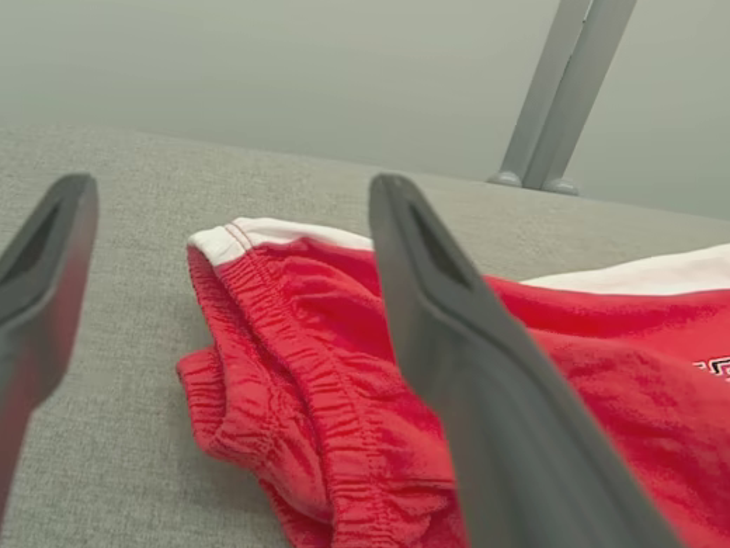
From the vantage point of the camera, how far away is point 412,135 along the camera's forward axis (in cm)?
78.8

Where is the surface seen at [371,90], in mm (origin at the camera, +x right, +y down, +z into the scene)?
(9, -198, 750)

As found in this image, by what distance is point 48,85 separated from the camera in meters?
0.697

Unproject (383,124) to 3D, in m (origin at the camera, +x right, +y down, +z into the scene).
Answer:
(0.022, -0.166, 0.776)

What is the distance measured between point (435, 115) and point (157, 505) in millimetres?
615

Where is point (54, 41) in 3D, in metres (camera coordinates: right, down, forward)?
(-0.329, -0.247, 0.668)

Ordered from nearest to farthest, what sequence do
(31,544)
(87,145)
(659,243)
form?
1. (31,544)
2. (87,145)
3. (659,243)

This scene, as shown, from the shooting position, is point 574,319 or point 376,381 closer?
point 376,381

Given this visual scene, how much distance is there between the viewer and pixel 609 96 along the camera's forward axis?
2.591ft

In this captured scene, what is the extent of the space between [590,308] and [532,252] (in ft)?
0.255

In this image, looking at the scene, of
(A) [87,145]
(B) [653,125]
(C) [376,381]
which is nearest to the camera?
(C) [376,381]

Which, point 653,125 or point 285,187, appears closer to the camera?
point 285,187

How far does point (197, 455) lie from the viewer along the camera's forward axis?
9.98 inches

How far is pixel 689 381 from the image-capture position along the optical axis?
0.294 metres

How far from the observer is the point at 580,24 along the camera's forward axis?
73.7cm

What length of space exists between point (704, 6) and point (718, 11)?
0.016m

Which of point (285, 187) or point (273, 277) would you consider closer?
point (273, 277)

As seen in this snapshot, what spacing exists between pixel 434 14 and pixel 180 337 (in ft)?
1.736

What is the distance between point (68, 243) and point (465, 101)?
725 millimetres

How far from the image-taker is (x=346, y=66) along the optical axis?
729 mm

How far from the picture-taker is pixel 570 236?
17.84 inches

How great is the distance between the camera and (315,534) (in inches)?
9.18

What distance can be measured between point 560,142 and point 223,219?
545 mm
